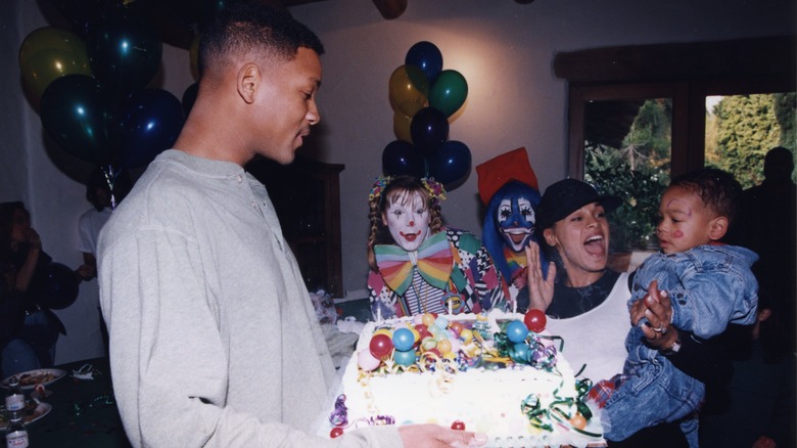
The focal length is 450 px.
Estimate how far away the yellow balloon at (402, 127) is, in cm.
465.2
